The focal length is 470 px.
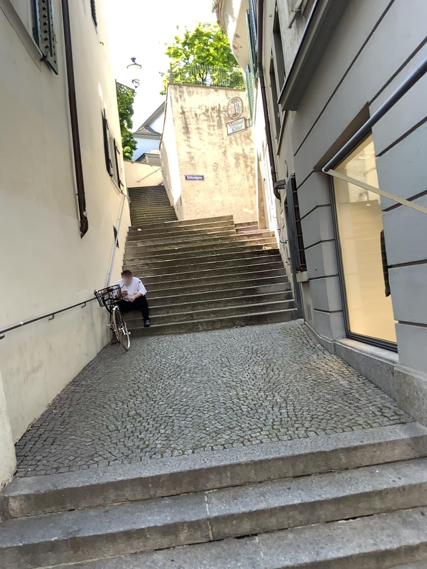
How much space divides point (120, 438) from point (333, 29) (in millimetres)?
3753

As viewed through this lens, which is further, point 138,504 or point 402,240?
point 402,240

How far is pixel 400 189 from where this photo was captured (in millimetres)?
3080

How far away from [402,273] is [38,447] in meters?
2.89

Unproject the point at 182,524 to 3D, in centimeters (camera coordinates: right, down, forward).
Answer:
(-17, 130, 256)

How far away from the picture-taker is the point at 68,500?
2.82 meters

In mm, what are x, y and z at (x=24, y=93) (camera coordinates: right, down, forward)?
(-1827, -1825, 4566)

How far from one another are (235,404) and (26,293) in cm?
209

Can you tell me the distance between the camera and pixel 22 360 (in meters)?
3.85

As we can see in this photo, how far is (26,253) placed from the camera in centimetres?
436

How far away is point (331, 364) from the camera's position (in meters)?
5.00

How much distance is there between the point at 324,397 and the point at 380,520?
1380 millimetres

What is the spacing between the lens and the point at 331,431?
3.18 meters

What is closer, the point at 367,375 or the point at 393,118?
the point at 393,118

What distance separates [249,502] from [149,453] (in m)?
0.81

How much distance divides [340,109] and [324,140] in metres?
0.54

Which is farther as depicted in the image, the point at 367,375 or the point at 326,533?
the point at 367,375

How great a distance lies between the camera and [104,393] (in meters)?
4.72

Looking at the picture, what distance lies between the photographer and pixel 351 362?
4.64 meters

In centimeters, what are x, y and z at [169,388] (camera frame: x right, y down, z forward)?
(-45, 104, 466)

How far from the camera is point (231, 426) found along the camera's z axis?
347 cm

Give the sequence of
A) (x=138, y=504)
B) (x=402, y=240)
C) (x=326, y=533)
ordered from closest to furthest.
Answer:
1. (x=326, y=533)
2. (x=138, y=504)
3. (x=402, y=240)

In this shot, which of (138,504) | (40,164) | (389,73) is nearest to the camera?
(138,504)
